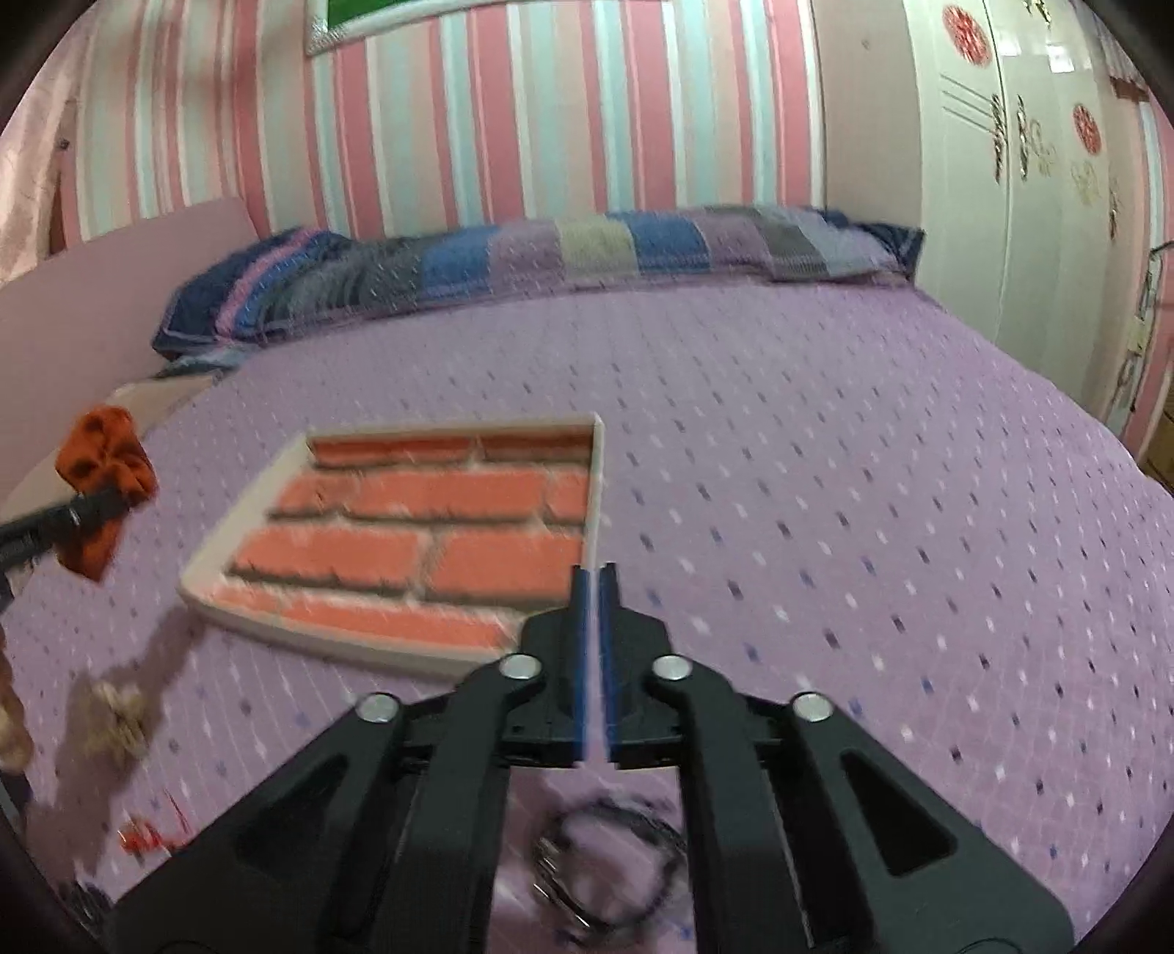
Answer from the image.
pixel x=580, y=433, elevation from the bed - 0.02 m.
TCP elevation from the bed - 0.12 m.
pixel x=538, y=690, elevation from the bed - 0.15 m.
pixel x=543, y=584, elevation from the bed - 0.00 m.
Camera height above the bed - 0.23 m.
